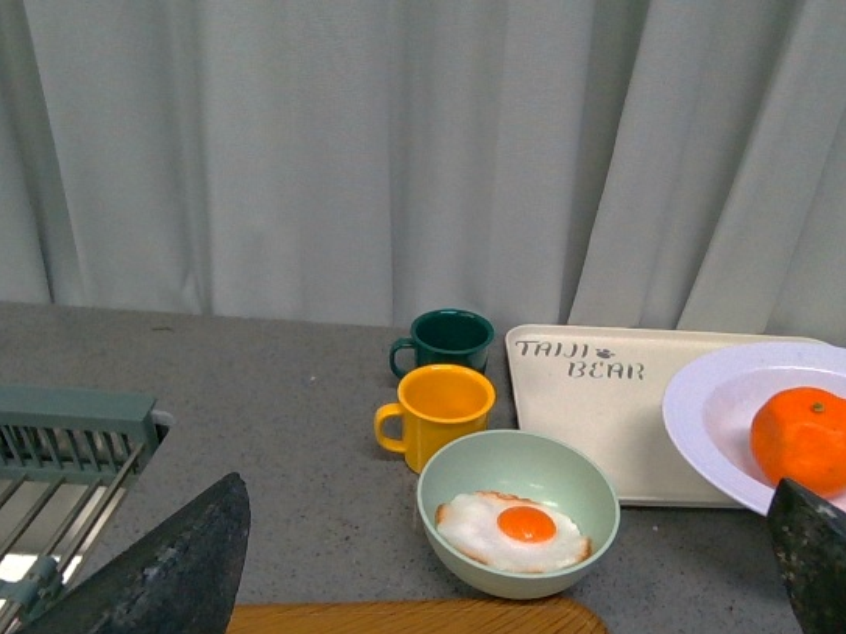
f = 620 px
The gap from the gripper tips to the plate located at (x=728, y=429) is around 44.0 cm.
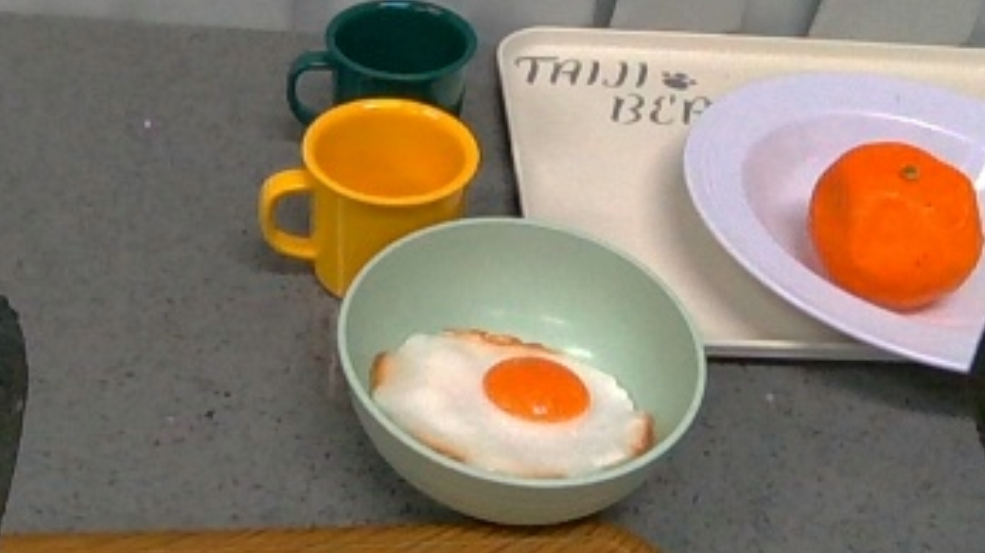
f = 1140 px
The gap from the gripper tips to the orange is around 44.5 cm.
